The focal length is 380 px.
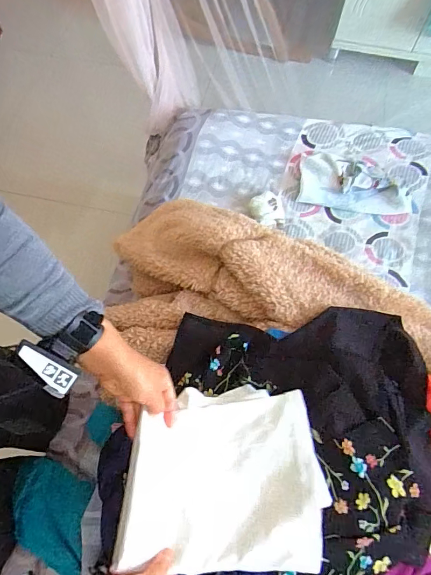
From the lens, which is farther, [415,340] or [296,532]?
[415,340]

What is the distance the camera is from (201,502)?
1.563 ft

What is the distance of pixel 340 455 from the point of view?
0.517 m

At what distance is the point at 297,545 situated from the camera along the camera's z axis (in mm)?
458

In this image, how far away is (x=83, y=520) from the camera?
61.0 centimetres

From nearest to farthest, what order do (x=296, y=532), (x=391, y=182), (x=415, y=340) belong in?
(x=296, y=532) < (x=415, y=340) < (x=391, y=182)

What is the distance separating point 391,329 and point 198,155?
23.11 inches

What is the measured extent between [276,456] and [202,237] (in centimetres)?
37.9

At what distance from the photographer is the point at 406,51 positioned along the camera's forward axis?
1594 mm

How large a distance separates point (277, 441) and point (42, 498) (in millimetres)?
448

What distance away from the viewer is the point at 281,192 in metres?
0.888

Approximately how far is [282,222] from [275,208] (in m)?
0.035

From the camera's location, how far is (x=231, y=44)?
33.30 inches

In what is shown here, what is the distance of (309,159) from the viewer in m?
0.901

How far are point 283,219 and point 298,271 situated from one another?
23.1cm

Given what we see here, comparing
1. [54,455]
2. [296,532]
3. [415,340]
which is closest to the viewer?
[296,532]

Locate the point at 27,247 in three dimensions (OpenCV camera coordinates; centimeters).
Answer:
(-18.7, -3.9, 37.3)

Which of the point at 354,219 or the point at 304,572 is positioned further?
the point at 354,219

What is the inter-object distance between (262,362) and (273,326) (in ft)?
0.213

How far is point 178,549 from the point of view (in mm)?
449

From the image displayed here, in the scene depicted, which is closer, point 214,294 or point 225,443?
point 225,443

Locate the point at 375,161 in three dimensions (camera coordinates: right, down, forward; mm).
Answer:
(381, -300, 893)

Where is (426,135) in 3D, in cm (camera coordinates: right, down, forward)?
(52.5, -37.7, 93.0)
